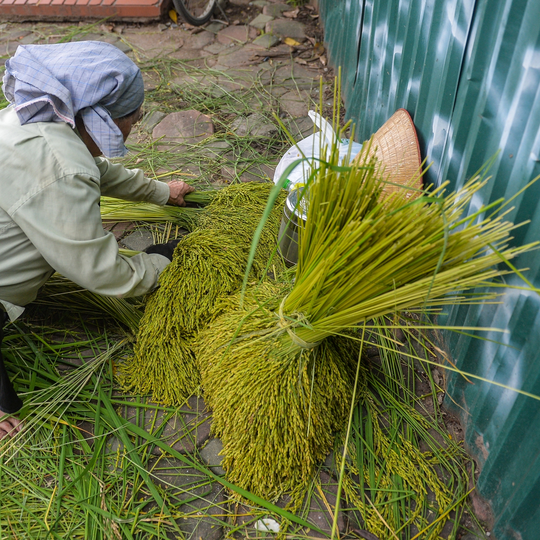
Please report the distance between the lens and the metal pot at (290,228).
It's roughly 1.73m from the lens.
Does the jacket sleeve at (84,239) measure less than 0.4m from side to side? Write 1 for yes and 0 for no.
1
